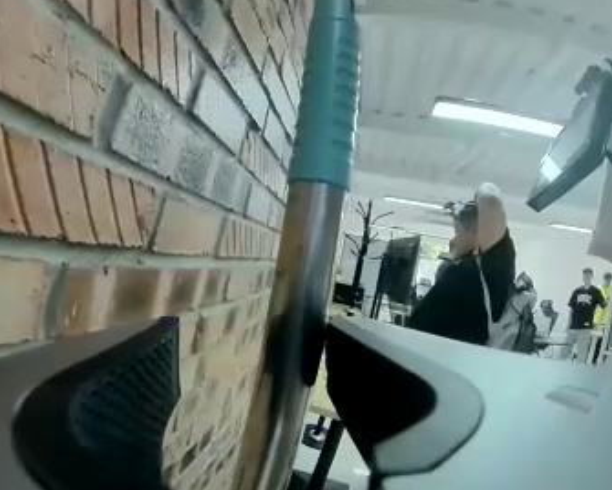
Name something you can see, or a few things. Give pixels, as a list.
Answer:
- teal grip (322,95)

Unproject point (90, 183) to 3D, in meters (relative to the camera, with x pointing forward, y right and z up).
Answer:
(0.129, -0.127, 0.032)

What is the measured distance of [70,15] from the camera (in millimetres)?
77

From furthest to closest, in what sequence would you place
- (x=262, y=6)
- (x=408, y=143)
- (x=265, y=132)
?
(x=408, y=143)
(x=265, y=132)
(x=262, y=6)

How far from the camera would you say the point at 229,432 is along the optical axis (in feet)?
1.89

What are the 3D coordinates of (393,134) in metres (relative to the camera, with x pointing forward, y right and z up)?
(3.275, 1.138, 1.339)

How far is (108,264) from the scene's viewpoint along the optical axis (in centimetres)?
16.1

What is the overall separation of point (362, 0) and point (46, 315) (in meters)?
1.96

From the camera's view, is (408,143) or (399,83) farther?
(408,143)

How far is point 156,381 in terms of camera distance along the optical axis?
73 mm

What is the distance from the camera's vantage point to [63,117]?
98 mm

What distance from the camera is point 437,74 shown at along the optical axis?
2.05 meters

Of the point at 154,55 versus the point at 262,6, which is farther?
the point at 262,6

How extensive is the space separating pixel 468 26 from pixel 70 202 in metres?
2.23

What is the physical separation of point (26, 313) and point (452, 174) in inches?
188.57

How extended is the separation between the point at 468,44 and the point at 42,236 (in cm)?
254.3

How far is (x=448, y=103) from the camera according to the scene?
1.80m

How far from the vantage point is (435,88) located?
2264 millimetres
